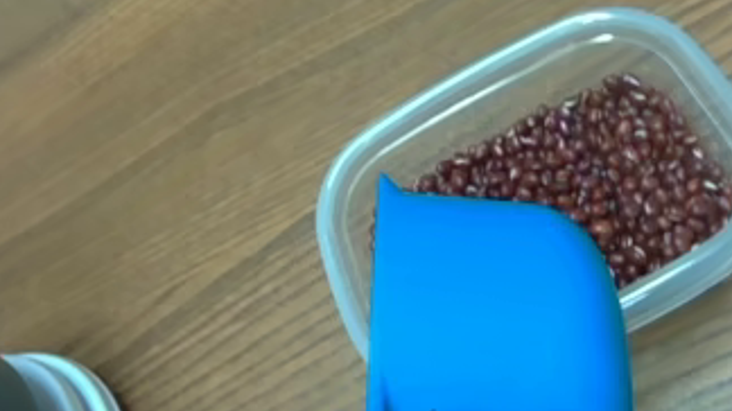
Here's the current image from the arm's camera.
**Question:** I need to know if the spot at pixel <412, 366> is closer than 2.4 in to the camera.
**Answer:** No

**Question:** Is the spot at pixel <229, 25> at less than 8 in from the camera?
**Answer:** No

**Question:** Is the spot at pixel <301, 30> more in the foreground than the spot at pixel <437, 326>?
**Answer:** No

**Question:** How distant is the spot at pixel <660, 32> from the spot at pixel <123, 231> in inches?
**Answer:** approx 12.5 in

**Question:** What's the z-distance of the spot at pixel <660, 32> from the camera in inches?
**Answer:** Maybe 10.3 in.

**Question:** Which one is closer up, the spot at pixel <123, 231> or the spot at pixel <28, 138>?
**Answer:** The spot at pixel <123, 231> sits closer.

